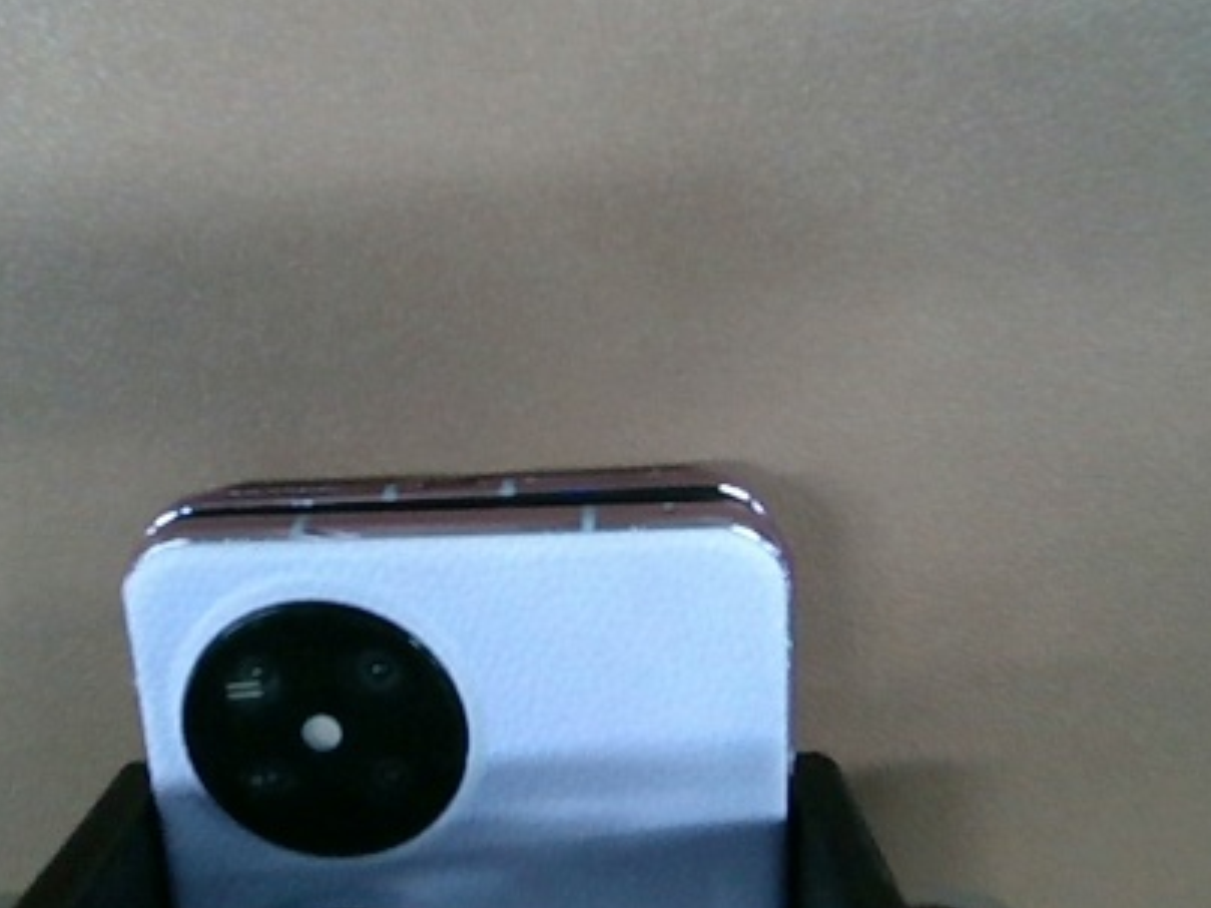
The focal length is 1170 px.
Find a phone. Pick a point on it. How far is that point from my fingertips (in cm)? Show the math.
Where the fingertips would meet: at (483, 795), depth ≈ 16.4 cm
Phone: at (470, 741), depth ≈ 12.6 cm
Forward = object depth - fingertip depth = 12.6 - 16.4 = -3.8 cm
Right of the fingertips ≈ 0.1 cm
Down from the fingertips ≈ -2.0 cm
Total distance = √(forward² + right² + down²) = √((-3.8)² + 0.1² + (-2.0)²) = 4.3 cm
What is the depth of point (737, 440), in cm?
13.2
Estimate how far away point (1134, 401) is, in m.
0.129
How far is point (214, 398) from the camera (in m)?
0.135
